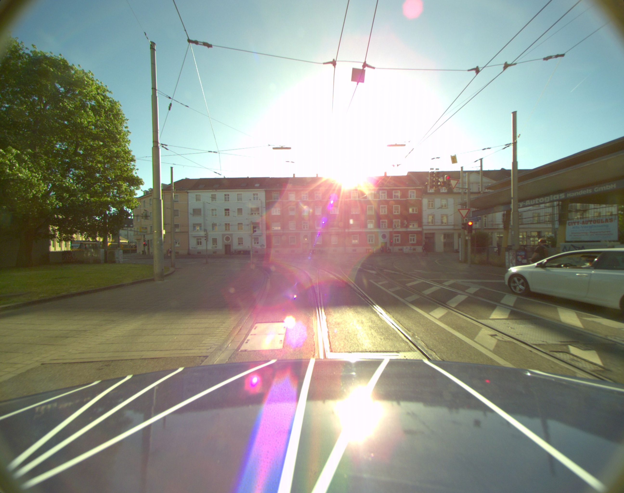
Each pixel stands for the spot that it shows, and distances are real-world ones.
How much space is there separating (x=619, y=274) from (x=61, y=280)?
781 inches

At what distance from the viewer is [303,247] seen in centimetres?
5098

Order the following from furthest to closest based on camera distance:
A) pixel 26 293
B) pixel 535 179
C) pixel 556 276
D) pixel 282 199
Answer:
pixel 282 199, pixel 535 179, pixel 26 293, pixel 556 276

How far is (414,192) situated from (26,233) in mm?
57685

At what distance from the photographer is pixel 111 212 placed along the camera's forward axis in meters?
18.6

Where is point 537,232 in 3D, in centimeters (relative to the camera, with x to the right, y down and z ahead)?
(5220, -375, 5095)

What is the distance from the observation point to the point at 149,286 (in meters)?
9.63

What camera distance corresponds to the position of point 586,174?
957 cm

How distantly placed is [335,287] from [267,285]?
305 cm

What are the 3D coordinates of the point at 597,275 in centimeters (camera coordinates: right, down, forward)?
(614, 57, 473)

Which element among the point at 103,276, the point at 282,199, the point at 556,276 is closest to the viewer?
the point at 556,276

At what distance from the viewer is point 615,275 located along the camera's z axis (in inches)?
182

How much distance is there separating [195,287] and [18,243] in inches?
884

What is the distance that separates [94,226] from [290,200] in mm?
36197

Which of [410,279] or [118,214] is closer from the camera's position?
[410,279]

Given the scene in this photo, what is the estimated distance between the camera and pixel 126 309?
6180 millimetres

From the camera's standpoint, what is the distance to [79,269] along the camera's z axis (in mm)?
14963

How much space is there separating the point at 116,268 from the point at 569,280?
23288 millimetres

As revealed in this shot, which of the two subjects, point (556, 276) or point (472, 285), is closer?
point (556, 276)

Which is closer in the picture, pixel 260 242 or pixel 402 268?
pixel 402 268

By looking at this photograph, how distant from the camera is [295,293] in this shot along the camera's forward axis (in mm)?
7789

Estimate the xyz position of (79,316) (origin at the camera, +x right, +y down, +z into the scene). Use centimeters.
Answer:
(-595, 172, 557)

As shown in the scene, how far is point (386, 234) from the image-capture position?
50.6 metres
